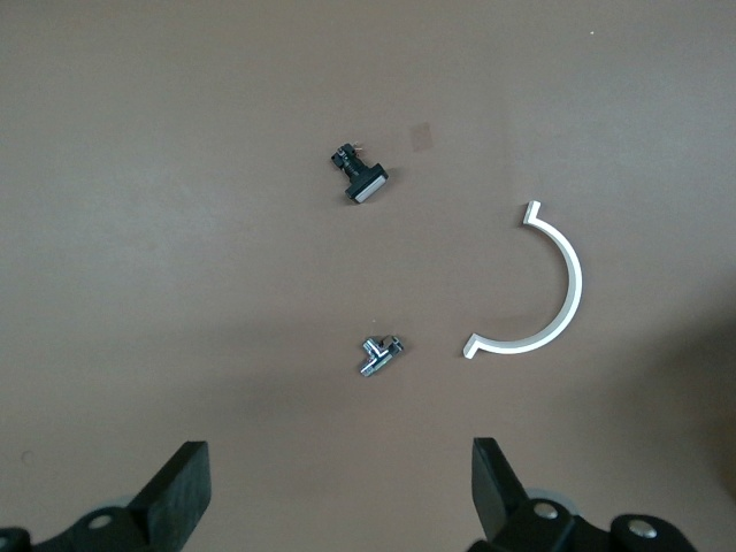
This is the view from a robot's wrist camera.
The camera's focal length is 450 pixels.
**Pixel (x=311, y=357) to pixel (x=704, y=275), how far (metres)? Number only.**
0.464

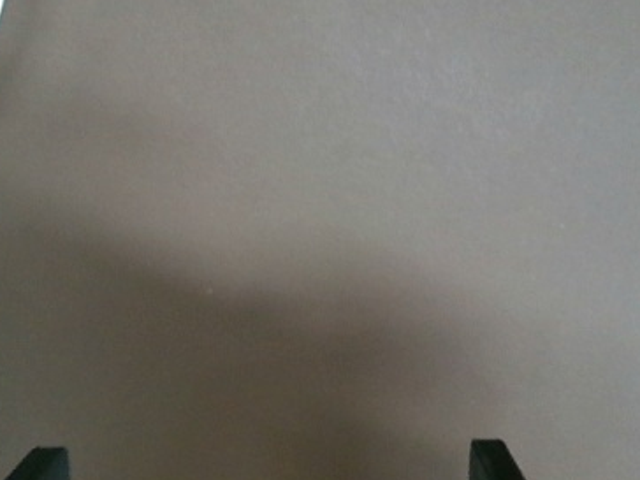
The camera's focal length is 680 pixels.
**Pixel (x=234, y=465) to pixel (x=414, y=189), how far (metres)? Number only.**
0.160

